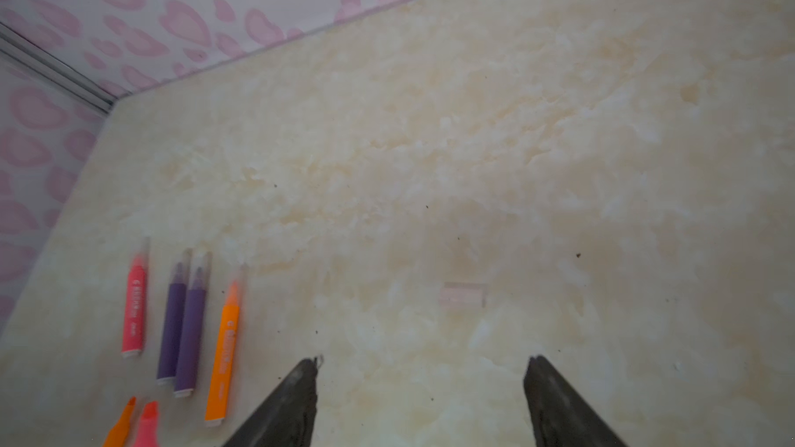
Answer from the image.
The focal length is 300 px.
If this image were spun half a turn, would the gripper appear left of the orange pen seen at [224, 356]? -> Yes.
Suppose the arm on whichever side of the frame is closer handles the orange pen seen at [224, 356]. Is that the right-side arm? -> No.
